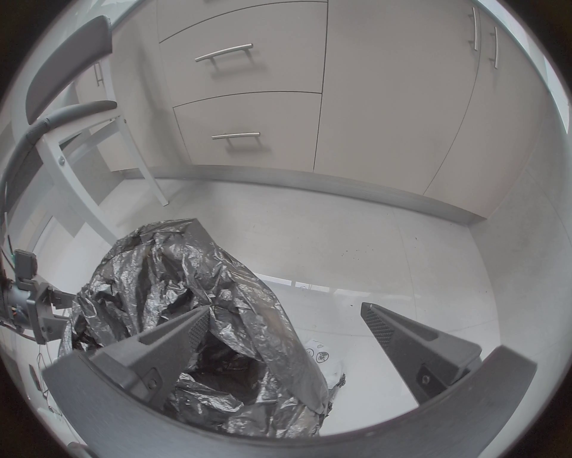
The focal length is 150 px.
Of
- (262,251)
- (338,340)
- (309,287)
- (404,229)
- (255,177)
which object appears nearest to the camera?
(338,340)

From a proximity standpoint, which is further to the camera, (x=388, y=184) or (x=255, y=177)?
(x=255, y=177)

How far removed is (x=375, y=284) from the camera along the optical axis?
348 mm

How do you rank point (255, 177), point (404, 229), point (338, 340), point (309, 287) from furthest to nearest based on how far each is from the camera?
point (255, 177) → point (404, 229) → point (309, 287) → point (338, 340)

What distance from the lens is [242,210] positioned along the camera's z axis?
51.1 cm

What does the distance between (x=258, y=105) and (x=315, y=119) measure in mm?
151

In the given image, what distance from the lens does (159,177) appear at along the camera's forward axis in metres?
0.679

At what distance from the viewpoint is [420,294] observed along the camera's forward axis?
320 mm

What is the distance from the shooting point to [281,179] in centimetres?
56.7

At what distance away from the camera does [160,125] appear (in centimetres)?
38.7

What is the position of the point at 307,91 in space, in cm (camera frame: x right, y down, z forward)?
(4.9, -31.7, 28.1)

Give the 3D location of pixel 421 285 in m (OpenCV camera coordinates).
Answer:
(0.383, 0.158, 0.334)

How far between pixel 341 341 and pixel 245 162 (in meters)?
0.555

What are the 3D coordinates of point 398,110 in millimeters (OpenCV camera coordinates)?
(263, -279, 255)

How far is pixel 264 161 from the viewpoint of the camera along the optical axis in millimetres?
456

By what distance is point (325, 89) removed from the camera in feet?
0.882

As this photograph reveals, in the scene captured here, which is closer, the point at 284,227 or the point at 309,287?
the point at 309,287

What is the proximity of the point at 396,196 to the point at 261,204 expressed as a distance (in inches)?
19.66

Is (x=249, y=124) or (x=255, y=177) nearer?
(x=249, y=124)

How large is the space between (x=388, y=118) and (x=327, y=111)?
0.494 ft

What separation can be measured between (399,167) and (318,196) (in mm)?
285

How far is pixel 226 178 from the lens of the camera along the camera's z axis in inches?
24.27

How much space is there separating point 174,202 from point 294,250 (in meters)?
0.535
